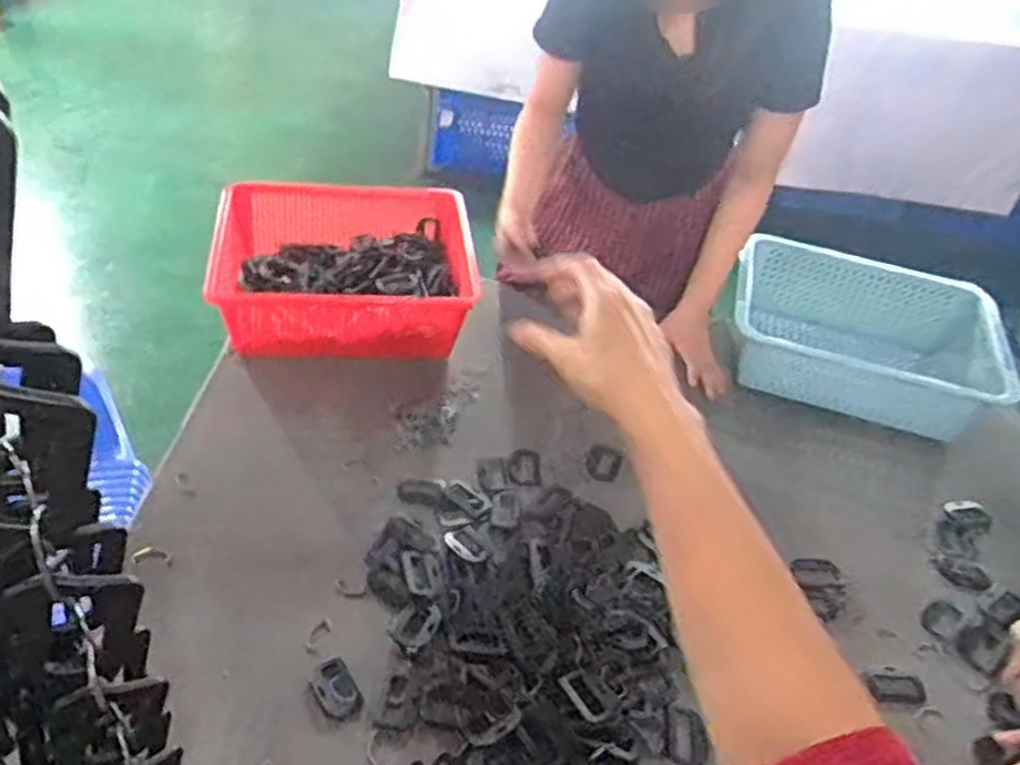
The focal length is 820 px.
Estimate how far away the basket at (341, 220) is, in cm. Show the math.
Opposite edges: (204, 278), (481, 280)
Actual size ≈ 43.1 cm
Size in pixels = √((481 - 204)² + (280 - 278)²) = 277 px
Depth = focal length · actual size / size in pixels = 820 · 43.1 / 277 = 127.6 cm
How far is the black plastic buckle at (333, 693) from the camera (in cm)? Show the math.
Opposite edges: (321, 663), (350, 718)
Actual size ≈ 6.4 cm
Size in pixels = √((350 - 321)² + (718 - 663)²) = 62 px
Depth = focal length · actual size / size in pixels = 820 · 6.4 / 62 = 84.6 cm
